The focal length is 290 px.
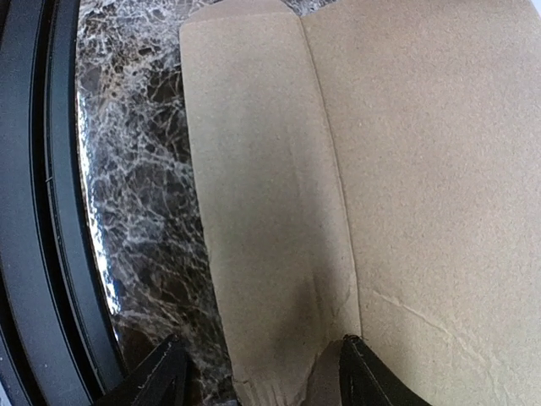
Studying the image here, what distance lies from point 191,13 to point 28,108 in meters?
0.084

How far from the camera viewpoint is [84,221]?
91mm

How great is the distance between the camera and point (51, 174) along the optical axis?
0.088 metres

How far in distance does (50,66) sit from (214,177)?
0.290 feet

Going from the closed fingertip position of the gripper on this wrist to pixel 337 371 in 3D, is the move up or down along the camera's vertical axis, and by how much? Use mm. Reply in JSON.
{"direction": "down", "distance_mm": 20}

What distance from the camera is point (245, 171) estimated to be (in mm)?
111

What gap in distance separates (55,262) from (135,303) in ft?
0.112

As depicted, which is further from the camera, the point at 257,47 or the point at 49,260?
the point at 257,47

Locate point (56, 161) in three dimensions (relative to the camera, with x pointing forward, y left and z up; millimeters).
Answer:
(89, 78, 16)

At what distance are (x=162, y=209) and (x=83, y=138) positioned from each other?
0.042 meters

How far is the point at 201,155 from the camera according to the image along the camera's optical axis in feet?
0.351

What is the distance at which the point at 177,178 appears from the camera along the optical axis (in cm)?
10.4

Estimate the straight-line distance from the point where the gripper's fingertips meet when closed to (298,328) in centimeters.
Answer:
2.2

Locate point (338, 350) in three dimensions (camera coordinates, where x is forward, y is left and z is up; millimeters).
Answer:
(109, -32, -62)

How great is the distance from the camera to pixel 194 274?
0.102 metres

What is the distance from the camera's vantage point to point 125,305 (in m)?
0.092

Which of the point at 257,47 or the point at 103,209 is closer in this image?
the point at 103,209

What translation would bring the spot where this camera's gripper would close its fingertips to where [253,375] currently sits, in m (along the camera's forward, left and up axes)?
(0.010, 0.004, -0.018)

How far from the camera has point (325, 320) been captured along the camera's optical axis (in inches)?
4.42

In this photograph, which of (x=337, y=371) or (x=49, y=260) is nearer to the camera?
(x=49, y=260)

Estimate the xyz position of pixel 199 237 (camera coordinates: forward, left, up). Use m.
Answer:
(0.105, 0.023, -0.012)

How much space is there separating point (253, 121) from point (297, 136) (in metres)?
0.019

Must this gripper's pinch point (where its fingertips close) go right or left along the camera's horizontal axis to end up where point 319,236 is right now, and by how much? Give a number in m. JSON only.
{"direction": "right", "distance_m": 0.022}

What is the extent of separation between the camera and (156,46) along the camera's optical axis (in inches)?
4.20

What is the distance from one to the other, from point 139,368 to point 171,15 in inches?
5.52
